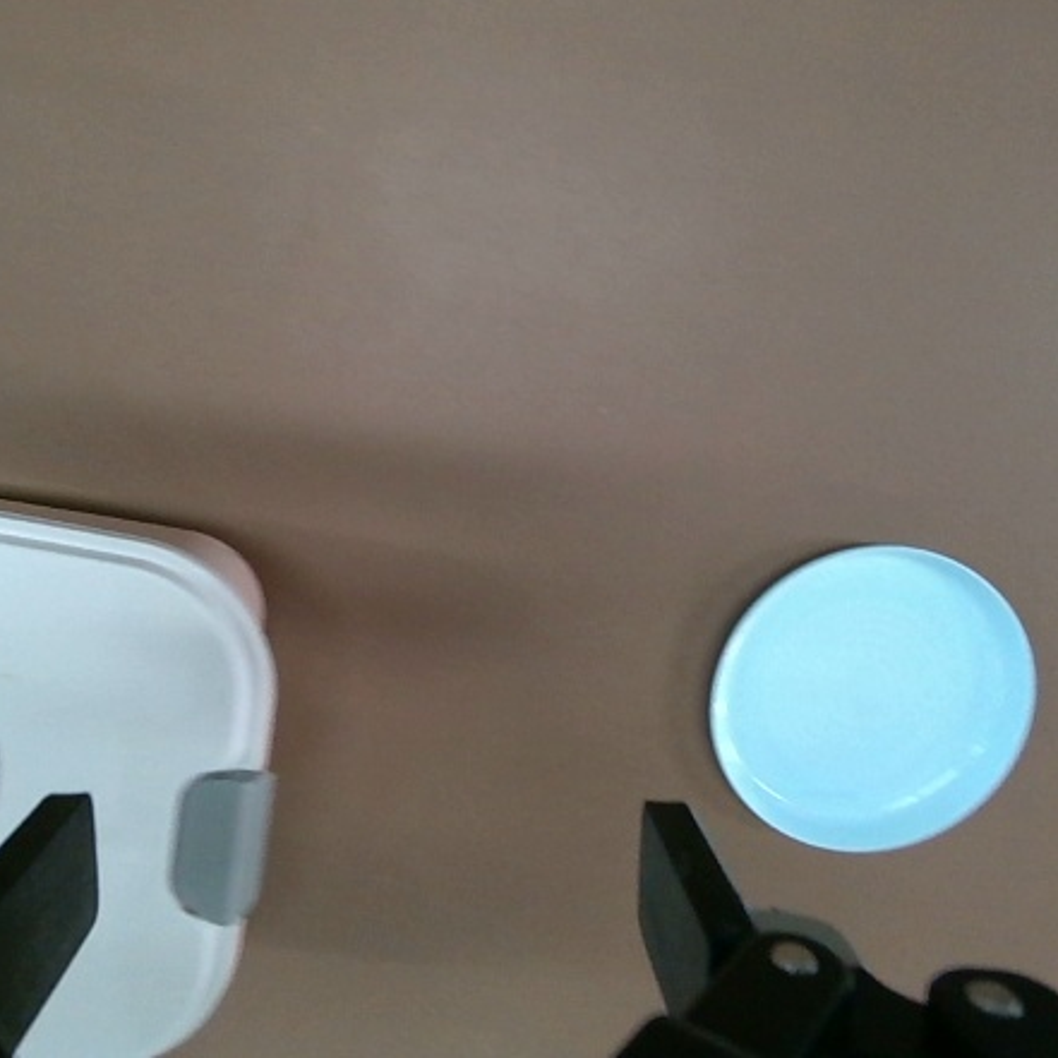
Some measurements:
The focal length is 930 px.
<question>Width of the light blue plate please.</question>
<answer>About 184 mm</answer>
